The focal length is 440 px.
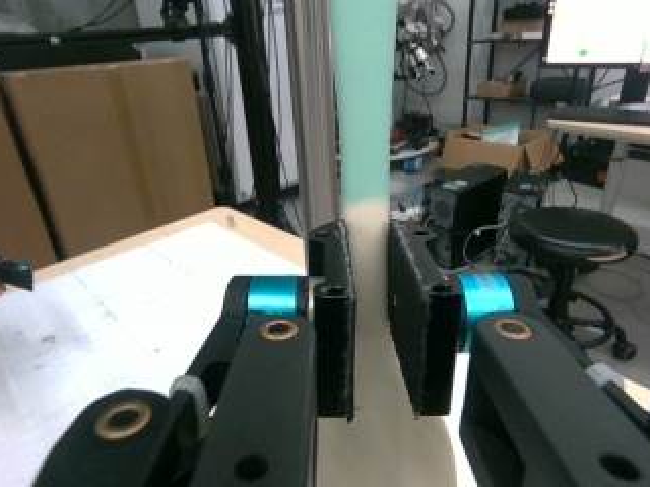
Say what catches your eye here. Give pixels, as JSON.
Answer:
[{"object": "handle", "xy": [364, 100]}]

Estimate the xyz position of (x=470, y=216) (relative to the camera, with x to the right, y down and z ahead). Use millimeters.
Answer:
(601, -114, 1831)

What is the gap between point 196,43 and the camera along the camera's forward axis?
2.209 m

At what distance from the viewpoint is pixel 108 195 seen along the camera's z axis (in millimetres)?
1968

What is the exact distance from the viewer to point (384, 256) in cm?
11.7

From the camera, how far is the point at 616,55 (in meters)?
1.480

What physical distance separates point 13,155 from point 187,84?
2.626ft

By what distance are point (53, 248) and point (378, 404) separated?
2.188m

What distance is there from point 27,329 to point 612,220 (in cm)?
135.1

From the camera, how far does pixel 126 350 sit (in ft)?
1.761

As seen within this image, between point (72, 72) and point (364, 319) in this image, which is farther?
point (72, 72)

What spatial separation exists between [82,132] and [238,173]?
0.672 meters

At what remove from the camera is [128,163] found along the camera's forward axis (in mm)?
1993

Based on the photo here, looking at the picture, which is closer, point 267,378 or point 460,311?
point 267,378

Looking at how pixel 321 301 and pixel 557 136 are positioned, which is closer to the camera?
pixel 321 301

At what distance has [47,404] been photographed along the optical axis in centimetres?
46.2

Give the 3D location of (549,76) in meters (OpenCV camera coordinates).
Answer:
(1.523, -1.139, 2.987)

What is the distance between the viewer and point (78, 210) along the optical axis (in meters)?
1.892
